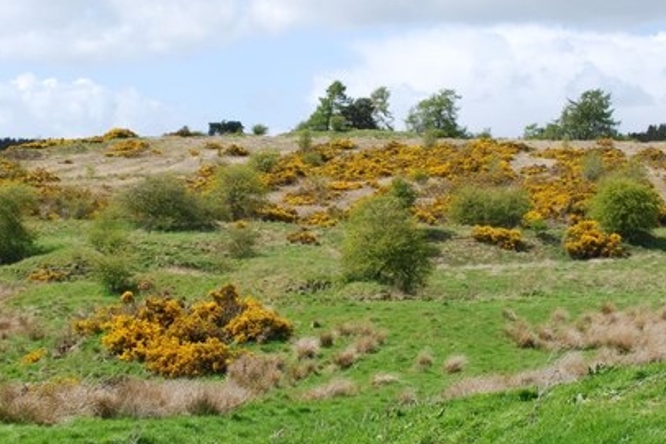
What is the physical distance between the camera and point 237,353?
2891 centimetres

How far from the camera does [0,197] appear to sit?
49240 mm

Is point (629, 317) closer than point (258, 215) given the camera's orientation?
Yes

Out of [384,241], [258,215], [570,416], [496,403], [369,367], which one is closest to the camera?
[570,416]

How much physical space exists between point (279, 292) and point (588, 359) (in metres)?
17.7

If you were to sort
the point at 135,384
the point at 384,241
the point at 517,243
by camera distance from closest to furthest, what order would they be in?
the point at 135,384
the point at 384,241
the point at 517,243

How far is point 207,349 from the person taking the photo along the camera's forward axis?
28292 mm

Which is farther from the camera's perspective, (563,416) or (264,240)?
(264,240)

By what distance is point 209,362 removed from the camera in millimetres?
28006

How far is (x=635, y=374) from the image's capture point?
534 inches

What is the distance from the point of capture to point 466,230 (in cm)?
5543

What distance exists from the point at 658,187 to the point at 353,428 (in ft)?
207

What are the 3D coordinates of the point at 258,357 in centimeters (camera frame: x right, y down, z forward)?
(-265, 483, 2828)

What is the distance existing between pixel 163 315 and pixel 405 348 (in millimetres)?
9810

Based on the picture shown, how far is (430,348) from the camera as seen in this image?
93.2 ft

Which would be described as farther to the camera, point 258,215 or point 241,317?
point 258,215

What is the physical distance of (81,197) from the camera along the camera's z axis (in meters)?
66.3

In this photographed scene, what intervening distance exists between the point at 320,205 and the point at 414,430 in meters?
56.2

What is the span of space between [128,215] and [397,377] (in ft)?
125

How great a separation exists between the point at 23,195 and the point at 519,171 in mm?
46654

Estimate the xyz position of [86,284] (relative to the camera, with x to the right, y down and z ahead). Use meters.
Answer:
(-12.37, 3.13, 39.80)

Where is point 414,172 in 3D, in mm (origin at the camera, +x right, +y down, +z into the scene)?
(7745, -4689, 77132)

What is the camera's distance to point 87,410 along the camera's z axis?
19609mm
